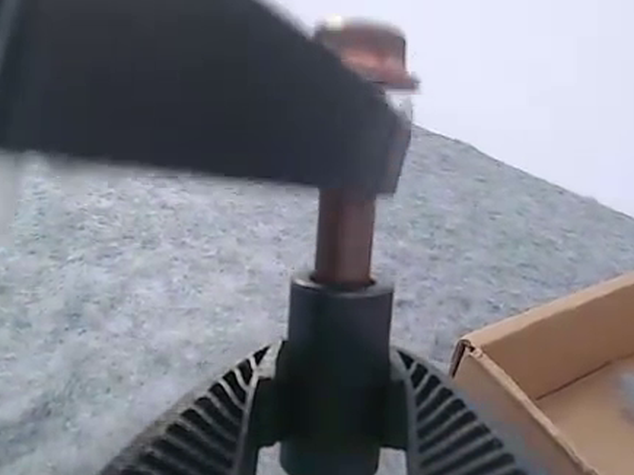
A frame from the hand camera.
distance the black sleeve at pixel (333, 362) and point (599, 66)
Reply in plain English.
It comes to 36.9 cm.
How much distance separates the camera from point (583, 31)? Reply in plain English.
It's roughly 41.1 cm from the lens.
Tell me the distance between point (544, 101) and point (583, 31). Reply in plain English.
Estimated: 5.1 cm.
What's the camera's distance to point (544, 101)? Reply in plain English.
The camera is 43.9 cm from point (544, 101).
please estimate depth for the black sleeve at pixel (333, 362)
Reply in plain English.
The camera is 11.4 cm from the black sleeve at pixel (333, 362).
Quick one: point (497, 397) nearer the lens than point (599, 66)? Yes or no?
yes
Camera distance of point (582, 397)? Reply in plain English.
It's about 23.9 cm away.
Which is at a greater distance from the camera, point (115, 57) or point (146, 229)? Reply in plain English.
Point (146, 229) is the more distant one.
